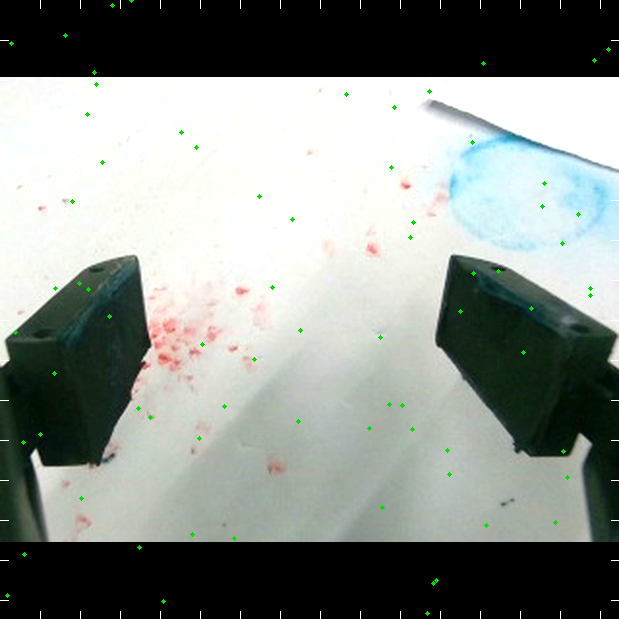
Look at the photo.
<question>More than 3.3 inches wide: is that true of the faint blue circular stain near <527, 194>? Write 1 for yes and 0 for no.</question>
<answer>0</answer>
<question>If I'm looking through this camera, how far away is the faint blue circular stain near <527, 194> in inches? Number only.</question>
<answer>5.4</answer>
